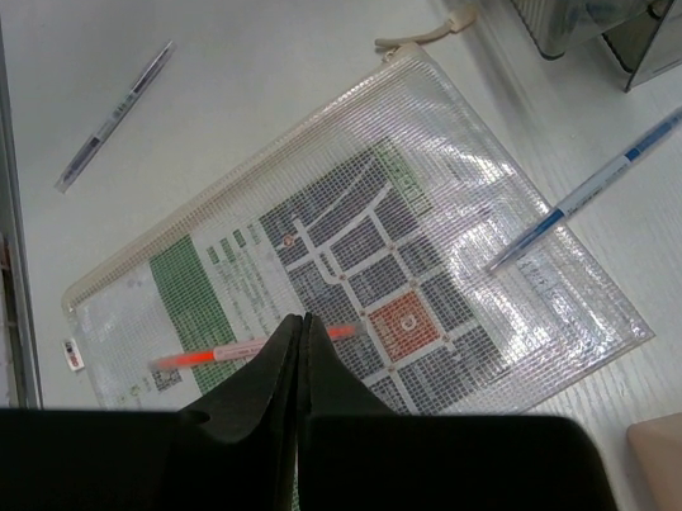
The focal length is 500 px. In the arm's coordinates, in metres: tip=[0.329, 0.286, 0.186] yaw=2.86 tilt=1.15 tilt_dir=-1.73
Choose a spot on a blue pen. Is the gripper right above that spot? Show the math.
Blue pen: at (619, 166)
Where the gripper would land: (385, 364)
Error right in the image ≈ 0.139 m
Error up in the image ≈ 0.109 m
Image right, in the arm's axes = (cos(yaw), sin(yaw)) = (cos(2.86), sin(2.86)) = (-0.961, 0.278)
Image up, in the arm's axes = (-sin(yaw), cos(yaw)) = (-0.278, -0.961)
Move = error right · image right + error up · image up = 0.139 · (-0.961, 0.278) + 0.109 · (-0.278, -0.961) = (-0.164, -0.066) m
New position = tip + move = (0.329, 0.286) + (-0.164, -0.066) = (0.165, 0.220) m
Length of the move = √((-0.164)² + (-0.066)²) = 0.177 m
Lined up (within 0.02 m)? 0.177 ≥ 0.02, so no
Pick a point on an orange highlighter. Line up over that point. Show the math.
Orange highlighter: at (342, 331)
Where the gripper would land: (385, 364)
Error right in the image ≈ -0.026 m
Error up in the image ≈ 0.021 m
Image right, in the arm's axes = (cos(yaw), sin(yaw)) = (cos(2.86), sin(2.86)) = (-0.961, 0.278)
Image up, in the arm's axes = (-sin(yaw), cos(yaw)) = (-0.278, -0.961)
Move = error right · image right + error up · image up = -0.026 · (-0.961, 0.278) + 0.021 · (-0.278, -0.961) = (0.019, -0.027) m
New position = tip + move = (0.329, 0.286) + (0.019, -0.027) = (0.348, 0.259) m
Length of the move = √(0.019² + (-0.027)²) = 0.033 m
Lined up before the move (within 0.02 m)? 0.033 ≥ 0.02, so no
